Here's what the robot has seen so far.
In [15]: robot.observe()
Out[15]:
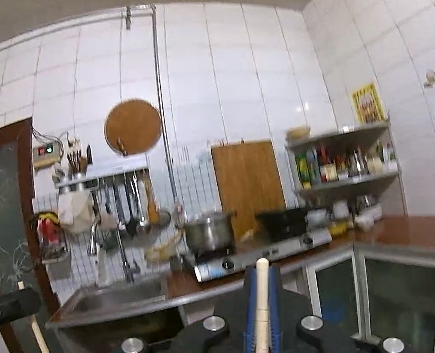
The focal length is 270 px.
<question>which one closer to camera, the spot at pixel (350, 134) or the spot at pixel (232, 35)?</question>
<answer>The spot at pixel (350, 134).</answer>
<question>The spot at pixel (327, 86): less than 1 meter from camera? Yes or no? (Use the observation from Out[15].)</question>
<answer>No.</answer>
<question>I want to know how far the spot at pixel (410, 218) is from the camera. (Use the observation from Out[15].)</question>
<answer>Around 1.30 meters.</answer>
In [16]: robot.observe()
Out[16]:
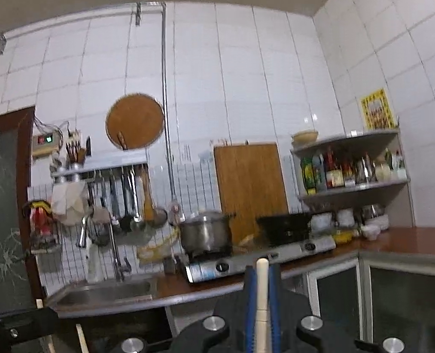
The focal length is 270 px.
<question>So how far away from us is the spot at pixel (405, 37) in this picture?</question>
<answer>Around 1.19 meters.</answer>
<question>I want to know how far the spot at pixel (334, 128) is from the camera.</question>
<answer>Around 1.89 meters.</answer>
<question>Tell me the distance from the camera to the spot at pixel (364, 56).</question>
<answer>Around 1.57 meters.</answer>
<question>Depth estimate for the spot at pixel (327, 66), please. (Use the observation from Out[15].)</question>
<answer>Around 1.95 meters.</answer>
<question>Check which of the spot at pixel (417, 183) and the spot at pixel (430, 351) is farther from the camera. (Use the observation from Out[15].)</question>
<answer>The spot at pixel (417, 183).</answer>
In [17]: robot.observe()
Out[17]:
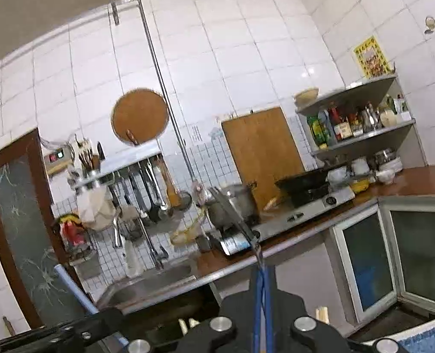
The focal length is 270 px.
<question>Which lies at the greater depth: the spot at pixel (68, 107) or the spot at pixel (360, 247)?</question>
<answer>The spot at pixel (68, 107).</answer>
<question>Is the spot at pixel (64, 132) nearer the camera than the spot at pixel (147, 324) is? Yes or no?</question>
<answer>No.</answer>
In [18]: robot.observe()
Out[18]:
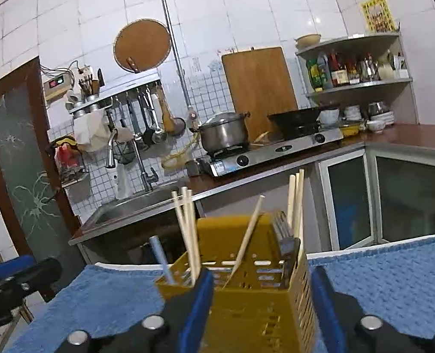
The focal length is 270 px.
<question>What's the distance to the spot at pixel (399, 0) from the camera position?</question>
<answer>Around 1.10 meters.</answer>
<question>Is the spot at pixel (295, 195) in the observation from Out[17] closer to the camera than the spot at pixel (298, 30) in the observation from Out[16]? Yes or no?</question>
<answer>Yes.</answer>
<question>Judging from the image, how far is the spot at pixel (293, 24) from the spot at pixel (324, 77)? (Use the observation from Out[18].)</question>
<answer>Around 0.48 meters.</answer>
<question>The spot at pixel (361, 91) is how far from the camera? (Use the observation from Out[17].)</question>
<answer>Around 1.44 meters.</answer>
